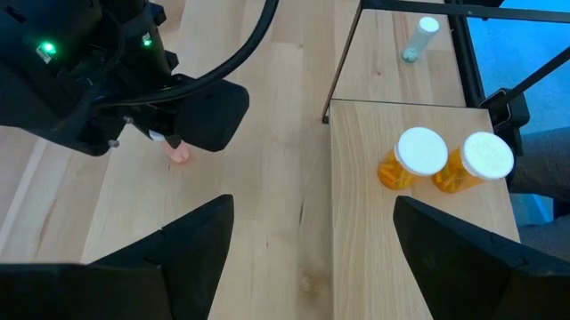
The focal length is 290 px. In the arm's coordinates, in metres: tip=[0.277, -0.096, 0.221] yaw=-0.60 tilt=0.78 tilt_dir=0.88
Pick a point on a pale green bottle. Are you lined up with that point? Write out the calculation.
Pale green bottle: pixel (419, 39)
Going straight down, the gripper lands at: (280, 266)
Offset right in the image ≈ 0.184 m
Offset up in the image ≈ 0.287 m
Image right, in the arm's axes = (cos(yaw), sin(yaw)) = (cos(-0.60), sin(-0.60)) = (0.825, -0.565)
Image up, in the arm's axes = (-sin(yaw), cos(yaw)) = (0.565, 0.825)
Move = offset right · image right + offset up · image up = 0.184 · (0.825, -0.565) + 0.287 · (0.565, 0.825) = (0.314, 0.133) m
Goal = tip + move = (0.277, -0.096) + (0.314, 0.133) = (0.591, 0.037) m
Length of the move = √(0.314² + 0.133²) = 0.341 m
Lined up (within 0.02 m)? 0.341 ≥ 0.02, so no
